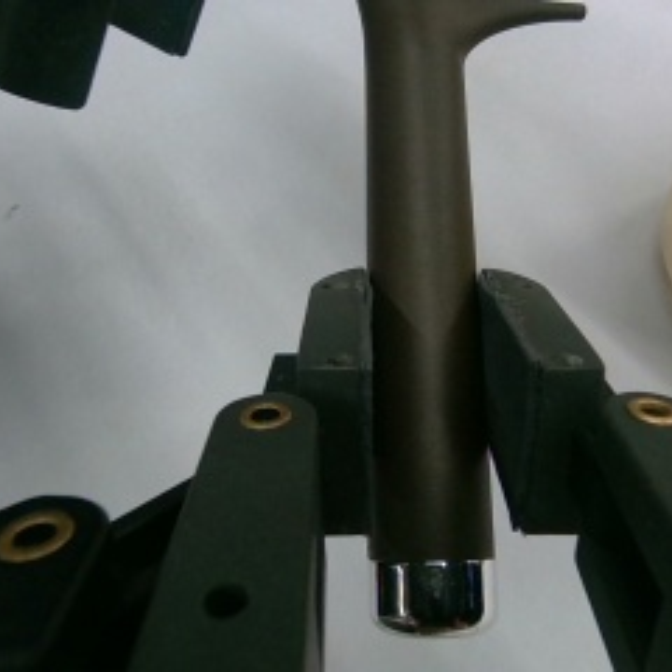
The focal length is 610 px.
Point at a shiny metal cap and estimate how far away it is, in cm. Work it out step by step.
Pixel: (435, 603)
Opposite edges: (376, 597), (491, 597)
Size in pixels = 491 - 376 = 115 px
Physical size ≈ 1.6 cm
Depth = focal length × physical size / size in pixels = 610 × 1.6 / 115 = 8.5 cm
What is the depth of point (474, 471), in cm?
9.1
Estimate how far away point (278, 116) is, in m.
0.285
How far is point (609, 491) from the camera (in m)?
0.070
